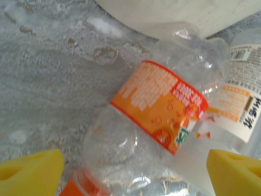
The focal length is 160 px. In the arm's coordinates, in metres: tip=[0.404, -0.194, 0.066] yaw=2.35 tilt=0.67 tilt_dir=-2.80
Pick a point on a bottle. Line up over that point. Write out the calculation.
Bottle: pixel (159, 106)
Where the gripper would land: (128, 154)
Error right in the picture ≈ 0.015 m
Error up in the picture ≈ 0.030 m
Picture right, in the arm's axes = (cos(yaw), sin(yaw)) = (cos(2.35), sin(2.35)) = (-0.703, 0.711)
Picture up, in the arm's axes = (-sin(yaw), cos(yaw)) = (-0.711, -0.703)
Move = error right × picture right + error up × picture up = 0.015 × (-0.703, 0.711) + 0.030 × (-0.711, -0.703) = (-0.032, -0.010) m
New position = tip + move = (0.404, -0.194) + (-0.032, -0.010) = (0.372, -0.204) m
Length of the move = √((-0.032)² + (-0.010)²) = 0.034 m
Lined up already (within 0.02 m)? 0.034 ≥ 0.02, so no
